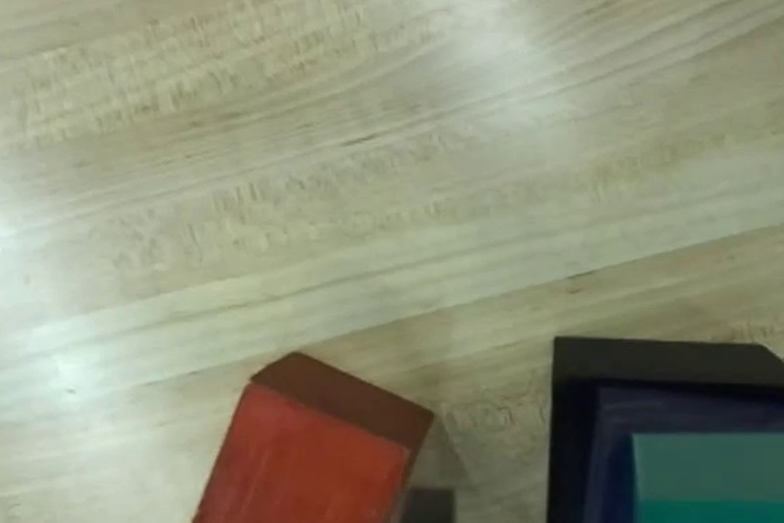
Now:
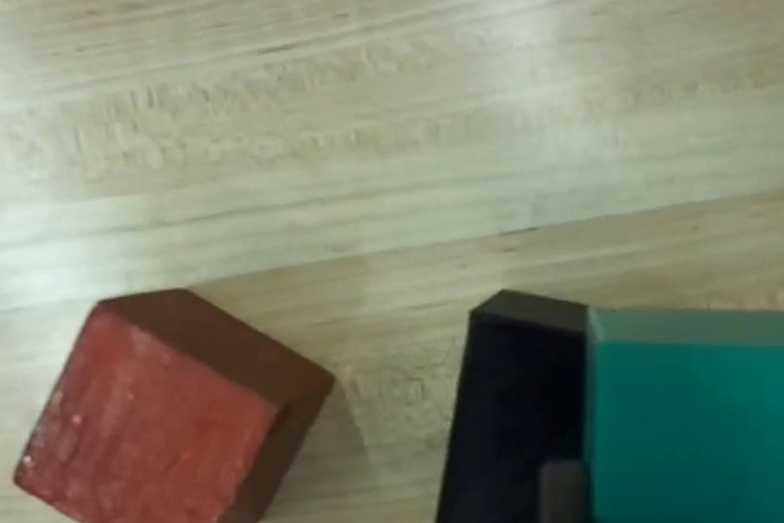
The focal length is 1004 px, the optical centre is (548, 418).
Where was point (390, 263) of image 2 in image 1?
[472, 312]
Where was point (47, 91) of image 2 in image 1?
[162, 194]
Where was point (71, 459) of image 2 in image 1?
[236, 511]
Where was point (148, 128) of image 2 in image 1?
[253, 217]
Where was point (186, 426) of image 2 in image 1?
[334, 474]
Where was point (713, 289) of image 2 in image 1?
[751, 307]
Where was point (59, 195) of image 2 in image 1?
[180, 282]
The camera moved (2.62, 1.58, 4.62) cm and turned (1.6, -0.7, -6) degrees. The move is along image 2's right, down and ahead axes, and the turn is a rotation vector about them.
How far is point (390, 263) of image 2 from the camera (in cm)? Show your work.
Same point in image 1: (472, 312)
Lens distortion: small
With the camera's turn undone = (472, 312) rotated by (-1.6, 0.7, 6) degrees = (494, 334)
Disparity in x = 494 − 390 = 104 px
Pixels from centre = 494 − 548 = -54 px
Depth = (focal length × move right − pixels from centre × move ahead) / disparity = (1004 × 2.62 − (-54) × 4.62) / 104 = (2630.48 − (-249.48)) / 104 = 2879.96 / 104 = 27.7 cm
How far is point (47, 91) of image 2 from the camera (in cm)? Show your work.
Same point in image 1: (162, 194)
Lens distortion: small
With the camera's turn undone = (162, 194) rotated by (-1.6, 0.7, 6) degrees = (202, 186)
Disparity in x = 202 − 47 = 155 px
Pixels from centre = 202 − 548 = -346 px
Depth = (focal length × move right − pixels from centre × move ahead) / disparity = (1004 × 2.62 − (-346) × 4.62) / 155 = (2630.48 − (-1598.52)) / 155 = 4229 / 155 = 27.3 cm
